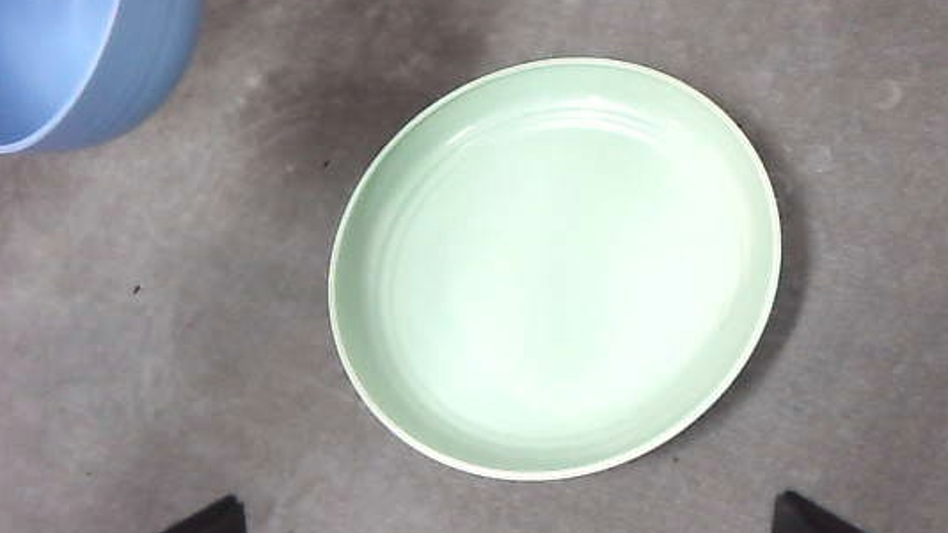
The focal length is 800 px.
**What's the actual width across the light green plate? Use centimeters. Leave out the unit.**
19.8

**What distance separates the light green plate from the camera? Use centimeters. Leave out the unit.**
36.8

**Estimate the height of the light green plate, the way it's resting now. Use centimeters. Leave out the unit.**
2.4

